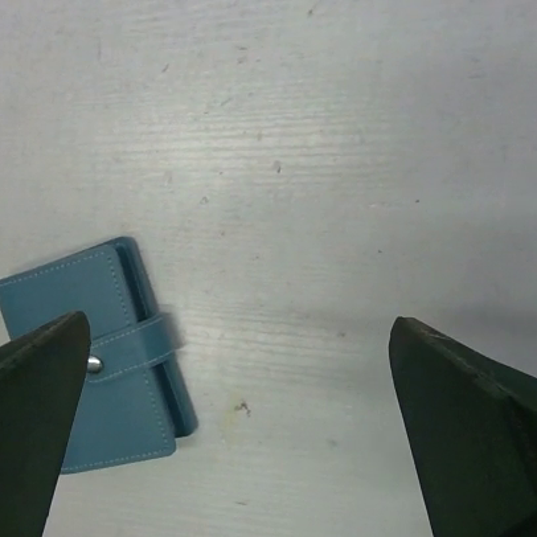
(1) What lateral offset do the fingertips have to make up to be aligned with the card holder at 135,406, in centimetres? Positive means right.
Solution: -5.1
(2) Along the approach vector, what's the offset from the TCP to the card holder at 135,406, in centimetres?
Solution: 2.4
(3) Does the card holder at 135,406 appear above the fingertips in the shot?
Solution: no
